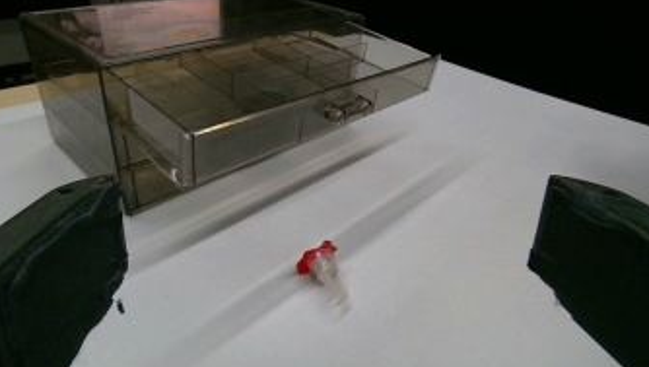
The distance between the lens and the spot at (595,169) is 40.5 cm.
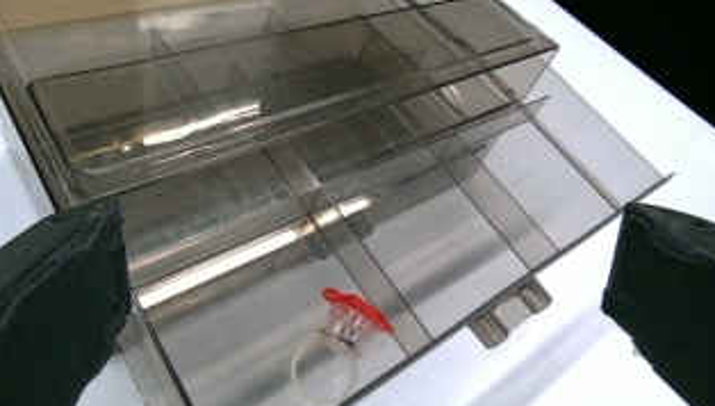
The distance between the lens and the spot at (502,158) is 26.8 cm.
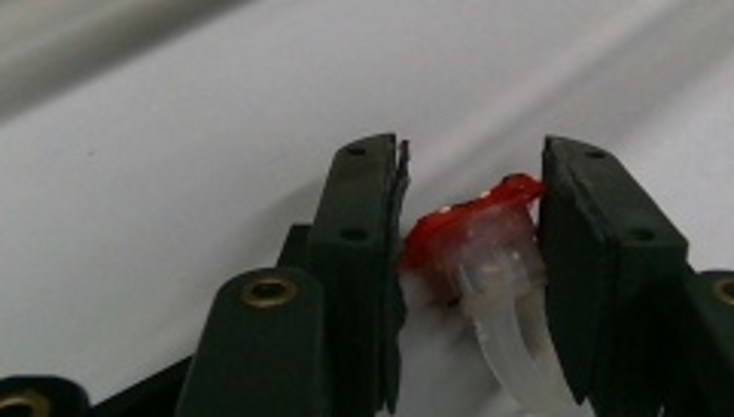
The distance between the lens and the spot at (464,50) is 13.1 cm.
